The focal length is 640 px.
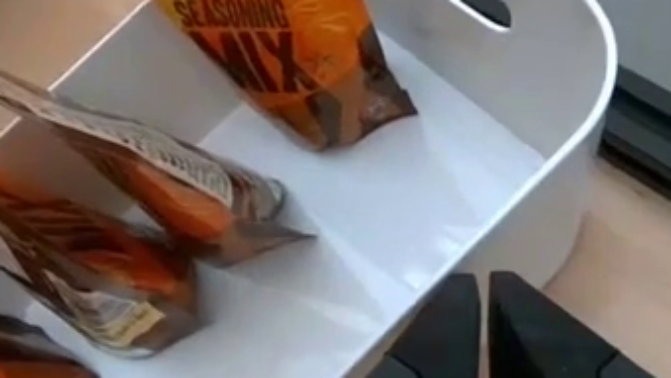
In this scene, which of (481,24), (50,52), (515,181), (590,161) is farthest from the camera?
(50,52)

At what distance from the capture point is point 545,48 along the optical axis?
0.149 metres

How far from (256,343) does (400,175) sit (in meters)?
0.068

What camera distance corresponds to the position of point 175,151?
7.30 inches

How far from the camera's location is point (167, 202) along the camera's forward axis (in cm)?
19.0

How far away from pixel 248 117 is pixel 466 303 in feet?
0.526

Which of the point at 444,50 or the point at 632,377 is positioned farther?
the point at 444,50

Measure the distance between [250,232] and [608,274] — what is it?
0.106m

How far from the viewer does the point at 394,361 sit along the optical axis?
7.2cm

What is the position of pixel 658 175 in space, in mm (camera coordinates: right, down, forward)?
(90, -4, 170)

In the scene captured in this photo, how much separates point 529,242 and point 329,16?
0.079m

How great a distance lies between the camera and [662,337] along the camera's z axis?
15.9cm

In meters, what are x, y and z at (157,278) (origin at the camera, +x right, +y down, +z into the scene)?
(-0.051, 0.026, 0.197)

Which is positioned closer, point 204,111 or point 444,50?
point 444,50

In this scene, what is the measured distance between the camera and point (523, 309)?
0.086m

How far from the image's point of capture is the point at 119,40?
205 millimetres

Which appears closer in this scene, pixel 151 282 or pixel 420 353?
pixel 420 353

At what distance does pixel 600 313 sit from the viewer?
0.549 ft

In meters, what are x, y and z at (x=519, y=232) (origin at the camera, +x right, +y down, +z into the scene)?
(0.038, 0.009, 0.128)

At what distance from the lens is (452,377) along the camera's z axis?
67mm

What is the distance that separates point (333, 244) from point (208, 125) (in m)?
0.069

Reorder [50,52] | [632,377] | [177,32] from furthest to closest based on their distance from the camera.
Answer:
[50,52], [177,32], [632,377]

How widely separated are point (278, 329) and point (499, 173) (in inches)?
3.25
